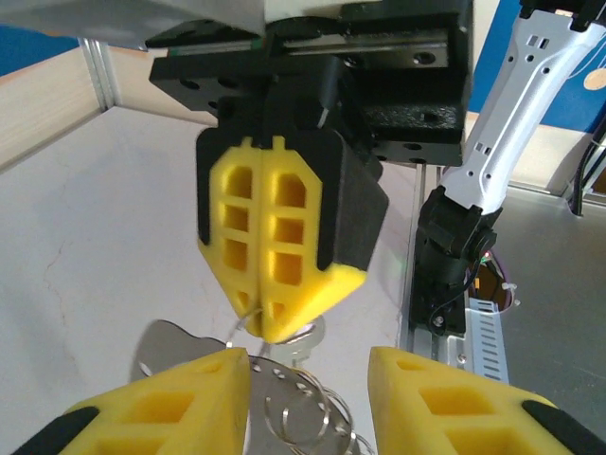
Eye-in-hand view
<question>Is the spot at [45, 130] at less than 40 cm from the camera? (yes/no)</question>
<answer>no</answer>
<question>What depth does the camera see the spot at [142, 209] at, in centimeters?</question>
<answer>Close to 60.3 cm.</answer>
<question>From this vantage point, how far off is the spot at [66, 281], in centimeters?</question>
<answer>It's roughly 48.8 cm from the lens.</answer>
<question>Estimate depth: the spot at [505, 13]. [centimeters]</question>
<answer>The spot at [505, 13] sits about 57.5 cm away.</answer>
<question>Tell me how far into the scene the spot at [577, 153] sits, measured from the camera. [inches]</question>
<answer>26.7 in, roughly.</answer>
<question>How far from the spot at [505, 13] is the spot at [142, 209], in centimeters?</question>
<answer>65.2 cm or so.</answer>
